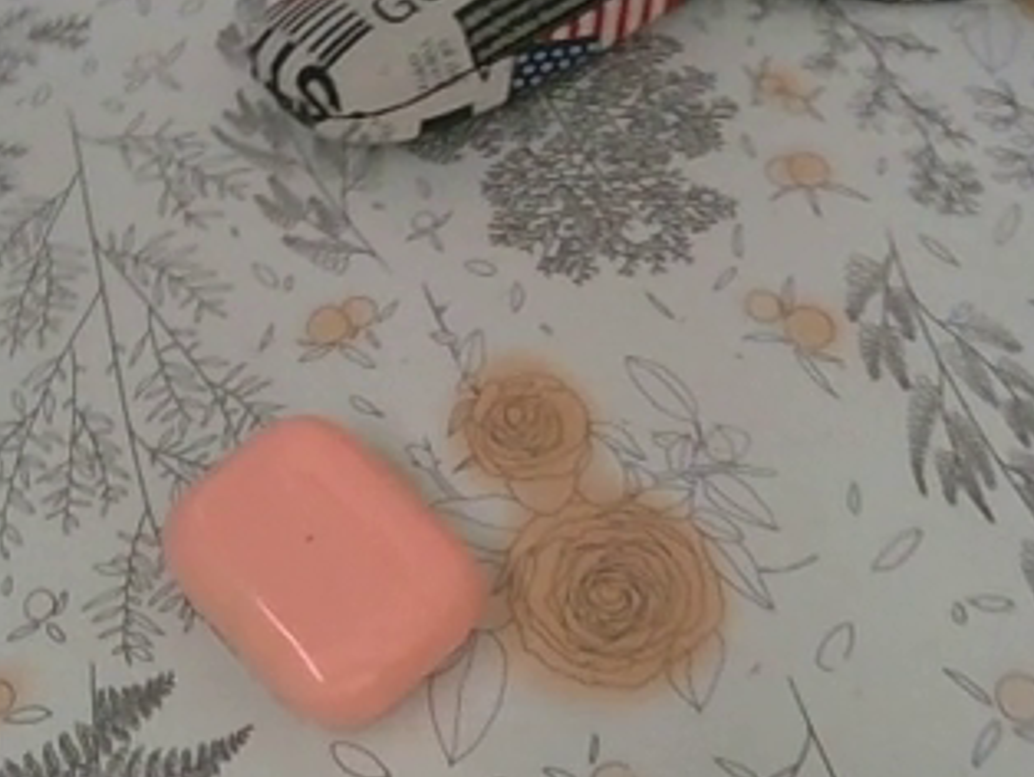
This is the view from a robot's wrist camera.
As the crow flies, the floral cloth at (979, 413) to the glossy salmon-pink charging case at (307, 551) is 14.3 cm.
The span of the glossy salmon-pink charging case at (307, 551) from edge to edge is 5.8 cm.
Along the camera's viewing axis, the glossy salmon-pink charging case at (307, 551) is 24.0 cm out.
